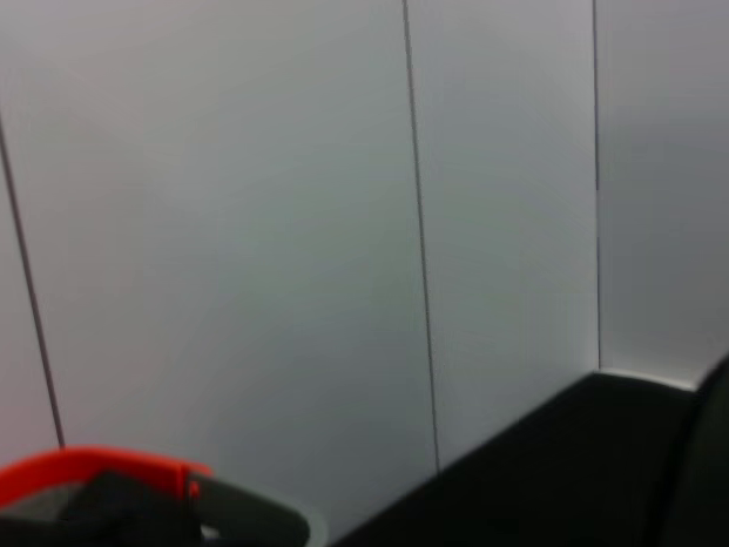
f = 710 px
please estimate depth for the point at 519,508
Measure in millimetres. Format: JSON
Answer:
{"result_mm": 731}
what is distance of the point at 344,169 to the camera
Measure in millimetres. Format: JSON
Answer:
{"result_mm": 656}
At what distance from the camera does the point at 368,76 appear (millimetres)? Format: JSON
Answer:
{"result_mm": 672}
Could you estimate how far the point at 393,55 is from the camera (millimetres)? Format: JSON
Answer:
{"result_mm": 696}
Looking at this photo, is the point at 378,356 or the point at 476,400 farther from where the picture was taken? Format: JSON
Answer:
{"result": "point at 476,400"}
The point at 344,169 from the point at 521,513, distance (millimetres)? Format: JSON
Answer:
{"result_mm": 385}
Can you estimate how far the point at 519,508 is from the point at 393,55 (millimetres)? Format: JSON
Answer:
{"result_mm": 470}
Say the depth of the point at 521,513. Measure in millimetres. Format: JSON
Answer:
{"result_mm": 722}
